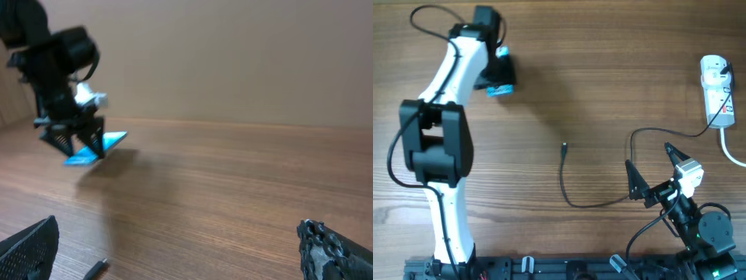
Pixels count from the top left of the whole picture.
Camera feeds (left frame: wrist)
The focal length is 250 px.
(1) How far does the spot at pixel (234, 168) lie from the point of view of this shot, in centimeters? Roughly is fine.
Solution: 46 centimeters
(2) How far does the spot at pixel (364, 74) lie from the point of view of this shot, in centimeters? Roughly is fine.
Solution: 49 centimeters
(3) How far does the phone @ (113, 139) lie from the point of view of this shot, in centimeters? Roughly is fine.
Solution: 54 centimeters
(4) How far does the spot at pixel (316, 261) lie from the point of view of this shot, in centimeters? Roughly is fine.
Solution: 9 centimeters
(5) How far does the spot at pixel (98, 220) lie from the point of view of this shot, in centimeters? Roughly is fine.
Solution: 38 centimeters
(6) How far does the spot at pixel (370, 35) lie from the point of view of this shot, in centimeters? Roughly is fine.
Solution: 46 centimeters
